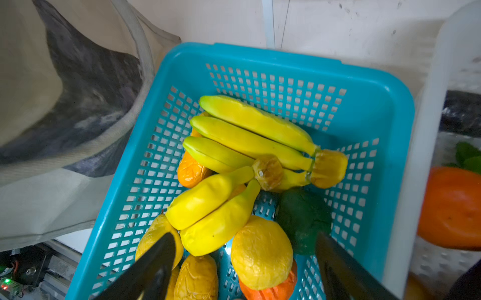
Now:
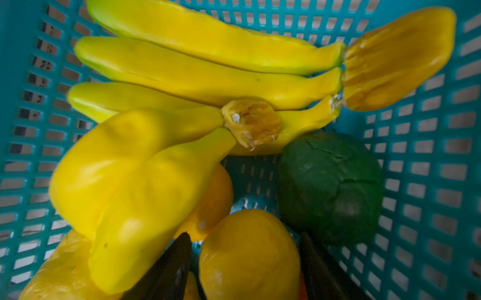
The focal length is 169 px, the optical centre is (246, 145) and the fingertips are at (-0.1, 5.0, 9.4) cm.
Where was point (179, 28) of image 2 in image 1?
[237, 114]
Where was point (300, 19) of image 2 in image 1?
[301, 115]
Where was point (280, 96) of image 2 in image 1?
[284, 160]
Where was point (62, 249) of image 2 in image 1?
[157, 225]
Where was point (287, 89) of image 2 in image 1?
[288, 158]
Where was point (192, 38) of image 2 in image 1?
[243, 119]
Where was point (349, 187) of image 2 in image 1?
[317, 223]
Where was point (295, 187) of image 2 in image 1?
[291, 217]
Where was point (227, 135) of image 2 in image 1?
[256, 184]
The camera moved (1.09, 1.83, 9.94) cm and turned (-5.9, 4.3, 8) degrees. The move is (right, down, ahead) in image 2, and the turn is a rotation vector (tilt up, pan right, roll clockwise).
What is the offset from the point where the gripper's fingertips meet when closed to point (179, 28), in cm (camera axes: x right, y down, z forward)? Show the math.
In image 1: (237, 114)
Lens distortion: small
Without the rotation = (237, 114) rotated by (5.9, -4.3, -8) degrees = (218, 98)
Shift in y = 98 - 28 = 70 px
Pixels from centre = 98 - 145 = -47 px
Depth = (focal length * move down - pixels from centre * move ahead) / shift = (169 * 1.83 - (-47) * 9.94) / 70 = (309.27 - (-467.18)) / 70 = 776.45 / 70 = 11.1 cm
Right of the camera ~ -4.4 cm
Down from the camera ~ -7.3 cm
From the fingertips = (right, down, depth) - fingertips = (-4.4, -7.3, 11.1) - (-0.1, 5.0, 9.4) = (-4.3, -12.3, 1.7) cm
Would closing now pinch that exact spot? no
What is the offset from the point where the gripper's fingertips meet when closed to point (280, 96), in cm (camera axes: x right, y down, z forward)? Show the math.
In image 1: (284, 160)
Lens distortion: small, but non-square pixels can throw off triangulation
Estimated depth ~ 12.1 cm
Right of the camera ~ 2.5 cm
Down from the camera ~ -3.3 cm
From the fingertips = (right, down, depth) - fingertips = (2.5, -3.3, 12.1) - (-0.1, 5.0, 9.4) = (2.6, -8.3, 2.7) cm
Would closing now pinch that exact spot? no
